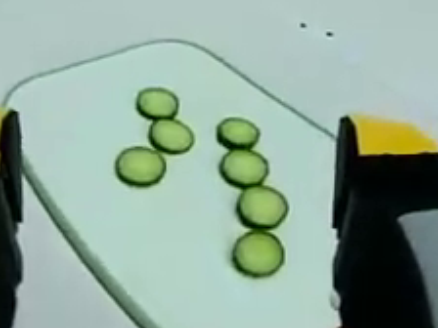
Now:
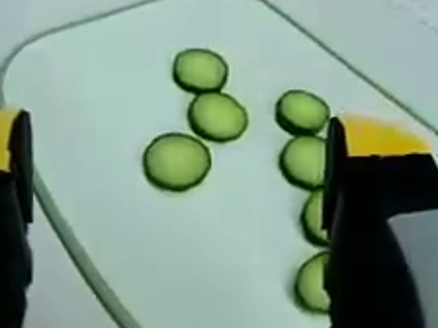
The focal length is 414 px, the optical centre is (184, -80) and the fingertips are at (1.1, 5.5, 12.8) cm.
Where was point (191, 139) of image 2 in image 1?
[151, 151]
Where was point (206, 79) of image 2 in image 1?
[161, 109]
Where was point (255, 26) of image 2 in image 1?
[200, 71]
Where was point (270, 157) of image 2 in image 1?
[212, 164]
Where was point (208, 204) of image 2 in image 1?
[165, 195]
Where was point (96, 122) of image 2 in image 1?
[78, 138]
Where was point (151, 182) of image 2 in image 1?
[121, 179]
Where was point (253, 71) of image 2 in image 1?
[198, 104]
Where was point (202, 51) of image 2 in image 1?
[158, 90]
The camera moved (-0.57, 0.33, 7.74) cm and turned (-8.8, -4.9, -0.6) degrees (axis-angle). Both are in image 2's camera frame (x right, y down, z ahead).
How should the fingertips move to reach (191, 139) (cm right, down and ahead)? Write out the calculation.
In image 1: (151, 151)
Lens distortion: too large to triangulate
Depth by eye ≈ 18.7 cm
Right of the camera ≈ 0.4 cm
Down from the camera ≈ 11.0 cm
Offset = (right, down, depth) − fingertips = (0.4, 11.0, 18.7) − (1.1, 5.5, 12.8) = (-0.7, 5.5, 5.9) cm
Between the fingers? no
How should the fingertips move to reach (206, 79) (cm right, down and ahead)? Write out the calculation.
In image 1: (161, 109)
Lens distortion: too large to triangulate
Depth by eye ≈ 22.4 cm
Right of the camera ≈ 1.3 cm
Down from the camera ≈ 9.1 cm
Offset = (right, down, depth) − fingertips = (1.3, 9.1, 22.4) − (1.1, 5.5, 12.8) = (0.2, 3.6, 9.6) cm
Between the fingers? no
